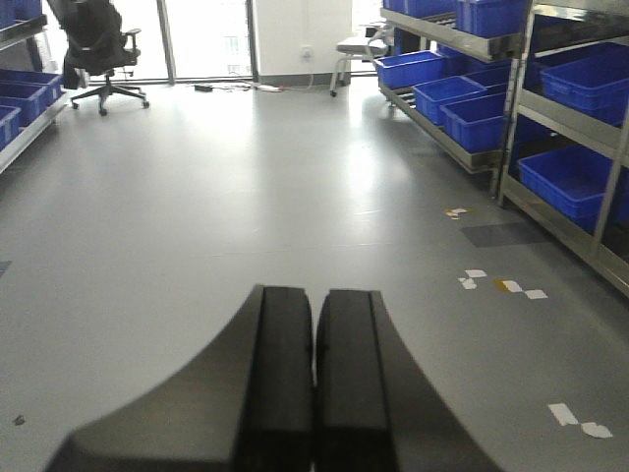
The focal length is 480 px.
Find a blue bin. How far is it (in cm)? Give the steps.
Pixel: (428, 92)
Endpoints: (416, 107), (486, 91)
Apparent size = √((486 − 416)² + (107 − 91)²) = 72 px
Actual size ≈ 43.0 cm
Depth = focal length × actual size / apparent size = 480 × 43.0 / 72 = 286.7 cm
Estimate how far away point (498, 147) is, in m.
2.35
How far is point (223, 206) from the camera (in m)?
2.38
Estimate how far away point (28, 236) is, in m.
2.16
